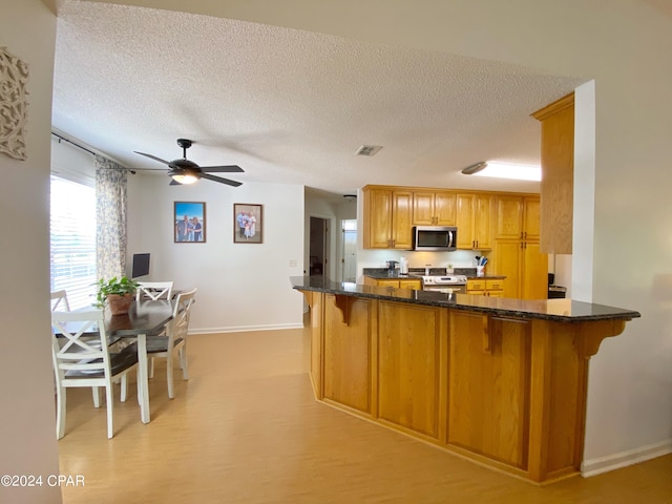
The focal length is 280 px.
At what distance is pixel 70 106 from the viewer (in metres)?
2.05

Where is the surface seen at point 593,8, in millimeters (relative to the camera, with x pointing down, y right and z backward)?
(-1413, 1498, -1600)

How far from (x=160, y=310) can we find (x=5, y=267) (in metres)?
1.75

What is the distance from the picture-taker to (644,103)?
1692 mm

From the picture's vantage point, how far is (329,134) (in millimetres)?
2445

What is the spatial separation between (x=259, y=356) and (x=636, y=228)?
12.0 ft

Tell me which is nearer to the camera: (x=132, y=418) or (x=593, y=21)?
(x=593, y=21)

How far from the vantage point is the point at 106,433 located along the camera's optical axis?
203 centimetres

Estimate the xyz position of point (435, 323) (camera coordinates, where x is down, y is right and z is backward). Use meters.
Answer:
(0.49, 0.67, -1.87)

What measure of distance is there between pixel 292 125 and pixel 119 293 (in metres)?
2.12

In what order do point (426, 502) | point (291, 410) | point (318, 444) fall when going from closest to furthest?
1. point (426, 502)
2. point (318, 444)
3. point (291, 410)

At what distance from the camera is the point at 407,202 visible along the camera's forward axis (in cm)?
458

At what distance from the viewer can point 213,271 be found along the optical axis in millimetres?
4441

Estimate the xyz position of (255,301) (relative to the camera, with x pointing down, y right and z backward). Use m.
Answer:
(0.83, -1.34, -4.61)

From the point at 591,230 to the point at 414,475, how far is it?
1784mm

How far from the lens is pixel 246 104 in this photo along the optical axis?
6.35ft

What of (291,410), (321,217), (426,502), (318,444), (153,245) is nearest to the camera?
(426,502)

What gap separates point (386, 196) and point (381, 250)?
975 mm

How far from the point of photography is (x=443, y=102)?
6.10 feet

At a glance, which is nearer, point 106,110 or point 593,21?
point 593,21

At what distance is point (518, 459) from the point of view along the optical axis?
164cm

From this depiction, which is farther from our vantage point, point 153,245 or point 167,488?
point 153,245

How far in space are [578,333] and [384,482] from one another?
54.9 inches
